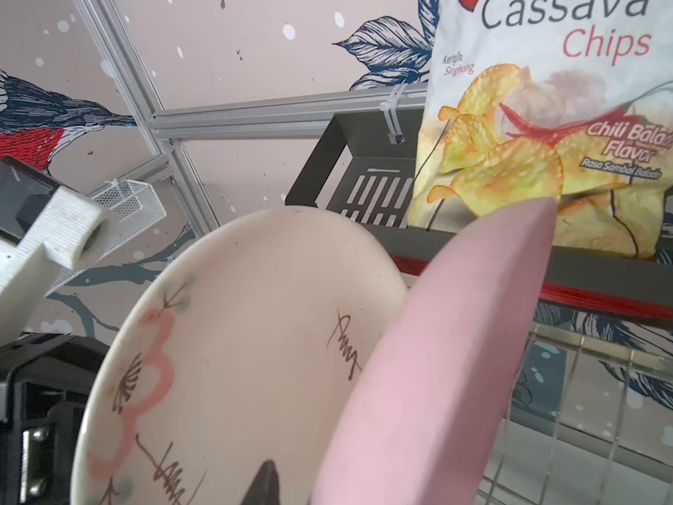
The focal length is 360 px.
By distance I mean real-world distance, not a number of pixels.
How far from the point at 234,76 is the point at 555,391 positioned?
1.962 ft

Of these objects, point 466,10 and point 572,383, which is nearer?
point 466,10

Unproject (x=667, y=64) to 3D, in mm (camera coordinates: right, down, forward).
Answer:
(173, -92, 199)

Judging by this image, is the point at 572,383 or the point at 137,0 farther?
the point at 137,0

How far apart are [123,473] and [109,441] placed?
0.01m

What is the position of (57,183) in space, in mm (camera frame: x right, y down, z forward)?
(-125, -29, 161)

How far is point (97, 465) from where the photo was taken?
11.3cm

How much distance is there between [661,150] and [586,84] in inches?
2.06

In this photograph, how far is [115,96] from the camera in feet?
1.96

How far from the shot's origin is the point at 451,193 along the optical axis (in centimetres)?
26.3

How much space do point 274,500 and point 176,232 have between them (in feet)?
2.33

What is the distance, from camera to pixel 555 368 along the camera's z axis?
0.48m

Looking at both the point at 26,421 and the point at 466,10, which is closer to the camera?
the point at 26,421

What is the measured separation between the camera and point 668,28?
0.20 m

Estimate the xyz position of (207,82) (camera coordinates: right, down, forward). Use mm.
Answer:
(-190, -231, 540)

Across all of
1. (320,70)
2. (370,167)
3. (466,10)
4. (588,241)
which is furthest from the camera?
(320,70)

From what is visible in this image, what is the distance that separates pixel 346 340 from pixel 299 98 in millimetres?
310

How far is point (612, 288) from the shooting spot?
0.21m

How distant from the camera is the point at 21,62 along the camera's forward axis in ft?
1.65

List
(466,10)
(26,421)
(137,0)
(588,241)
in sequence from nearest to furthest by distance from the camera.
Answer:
1. (26,421)
2. (588,241)
3. (466,10)
4. (137,0)

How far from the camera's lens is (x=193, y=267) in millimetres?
136

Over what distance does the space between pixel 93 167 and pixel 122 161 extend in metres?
0.05

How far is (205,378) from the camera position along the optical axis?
0.15m
